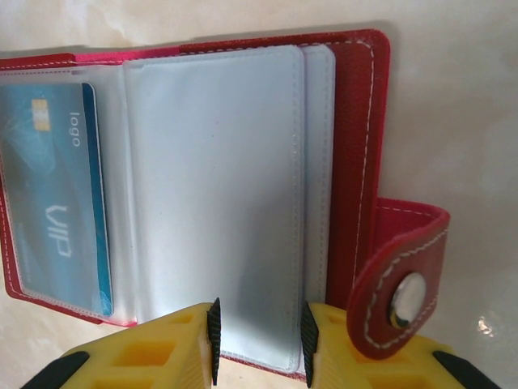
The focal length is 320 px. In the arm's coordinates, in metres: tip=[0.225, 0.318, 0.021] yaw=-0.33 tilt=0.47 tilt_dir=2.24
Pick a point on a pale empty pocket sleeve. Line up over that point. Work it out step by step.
Pale empty pocket sleeve: pixel (218, 178)
Going straight down, the gripper lands at: (268, 308)
Gap right in the picture ≈ -0.014 m
Gap up in the picture ≈ 0.041 m
Picture right, in the arm's axes = (cos(yaw), sin(yaw)) = (cos(-0.33), sin(-0.33)) = (0.946, -0.324)
Picture up, in the arm's axes = (-sin(yaw), cos(yaw)) = (0.324, 0.946)
Move = gap right × picture right + gap up × picture up = -0.014 × (0.946, -0.324) + 0.041 × (0.324, 0.946) = (0.000, 0.043) m
Target = tip + move = (0.225, 0.318) + (0.000, 0.043) = (0.225, 0.361) m
Length of the move = √(0.000² + 0.043²) = 0.043 m
Lined up before the move (within 0.02 m)? 0.043 ≥ 0.02, so no
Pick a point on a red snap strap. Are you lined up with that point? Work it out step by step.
Red snap strap: pixel (401, 288)
Going straight down, the gripper lands at: (268, 308)
Gap right in the picture ≈ 0.036 m
Gap up in the picture ≈ 0.026 m
Picture right, in the arm's axes = (cos(yaw), sin(yaw)) = (cos(-0.33), sin(-0.33)) = (0.946, -0.324)
Picture up, in the arm's axes = (-sin(yaw), cos(yaw)) = (0.324, 0.946)
Move = gap right × picture right + gap up × picture up = 0.036 × (0.946, -0.324) + 0.026 × (0.324, 0.946) = (0.042, 0.013) m
Target = tip + move = (0.225, 0.318) + (0.042, 0.013) = (0.267, 0.331) m
Length of the move = √(0.042² + 0.013²) = 0.044 m
Lined up (within 0.02 m)? 0.044 ≥ 0.02, so no
